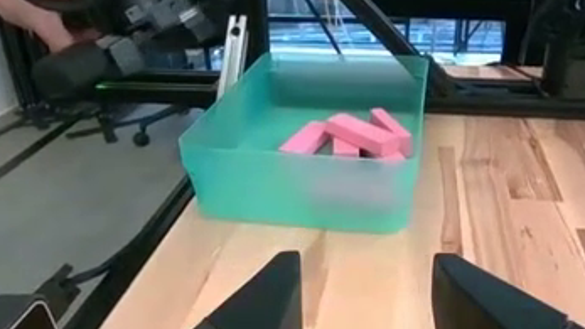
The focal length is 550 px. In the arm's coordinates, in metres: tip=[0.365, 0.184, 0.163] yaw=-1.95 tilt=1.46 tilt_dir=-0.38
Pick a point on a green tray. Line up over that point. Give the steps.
Green tray: at (311, 139)
Spot straight below the gripper: below the image
Error right in the image ≈ -0.034 m
Error up in the image ≈ 0.406 m
Image right, in the arm's axes = (cos(yaw), sin(yaw)) = (cos(-1.95), sin(-1.95)) = (-0.370, -0.929)
Image up, in the arm's axes = (-sin(yaw), cos(yaw)) = (0.929, -0.370)
Move = error right × image right + error up × image up = -0.034 × (-0.370, -0.929) + 0.406 × (0.929, -0.370) = (0.390, -0.119) m
Target = tip + move = (0.365, 0.184) + (0.390, -0.119) = (0.755, 0.065) m
Distance to move = √(0.390² + (-0.119)²) = 0.408 m
Lined up already (within 0.02 m)? 0.408 ≥ 0.02, so no
